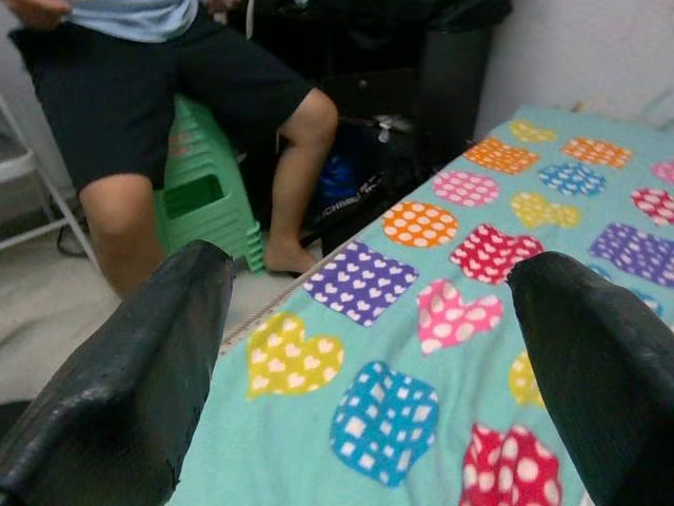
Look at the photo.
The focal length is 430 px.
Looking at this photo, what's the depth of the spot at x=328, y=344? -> About 0.536 meters
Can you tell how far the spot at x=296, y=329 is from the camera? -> About 0.555 meters
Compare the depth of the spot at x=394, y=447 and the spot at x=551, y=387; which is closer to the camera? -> The spot at x=551, y=387
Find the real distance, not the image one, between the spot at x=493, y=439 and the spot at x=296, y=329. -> About 0.262 meters
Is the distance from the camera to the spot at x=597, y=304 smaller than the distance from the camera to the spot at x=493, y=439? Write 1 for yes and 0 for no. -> 1
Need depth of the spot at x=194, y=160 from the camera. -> About 0.995 meters
